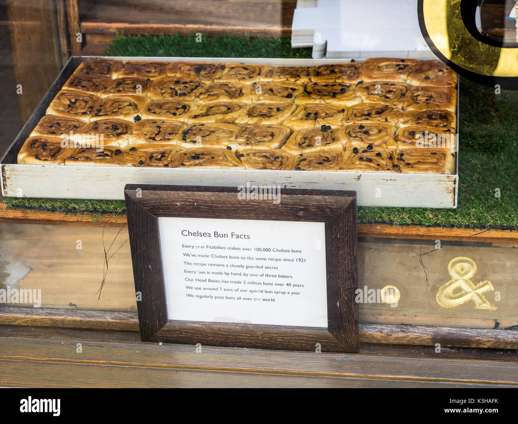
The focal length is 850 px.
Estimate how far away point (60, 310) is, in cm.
122.1
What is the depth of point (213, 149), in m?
1.181
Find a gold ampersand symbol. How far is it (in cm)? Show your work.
Position in the image: (464, 286)
Edges: (448, 264), (490, 309)
Span in pixels = sqrt((490 - 448)**2 + (309 - 264)**2) = 62 px
Physical span ~ 8.3 cm
Distance = focal length * physical span / span in pixels = 850 * 8.3 / 62 = 113.8 cm
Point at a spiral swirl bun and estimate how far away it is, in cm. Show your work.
Position in the image: (267, 159)
Edges: (238, 156), (293, 161)
Span in pixels = sqrt((293 - 238)**2 + (161 - 156)**2) = 55 px
Physical span ~ 7.6 cm
Distance = focal length * physical span / span in pixels = 850 * 7.6 / 55 = 117.5 cm
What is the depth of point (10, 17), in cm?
130.8
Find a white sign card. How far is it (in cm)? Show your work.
Position in the image: (245, 271)
Edges: (162, 262), (326, 280)
Span in pixels = sqrt((326 - 162)**2 + (280 - 262)**2) = 165 px
Physical span ~ 21.5 cm
Distance = focal length * physical span / span in pixels = 850 * 21.5 / 165 = 110.8 cm
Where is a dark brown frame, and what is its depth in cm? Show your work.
Position in the image: (244, 209)
Edges: (130, 244), (356, 282)
Span in pixels = sqrt((356 - 130)**2 + (282 - 244)**2) = 229 px
Physical span ~ 29.5 cm
Distance = focal length * physical span / span in pixels = 850 * 29.5 / 229 = 109.5 cm
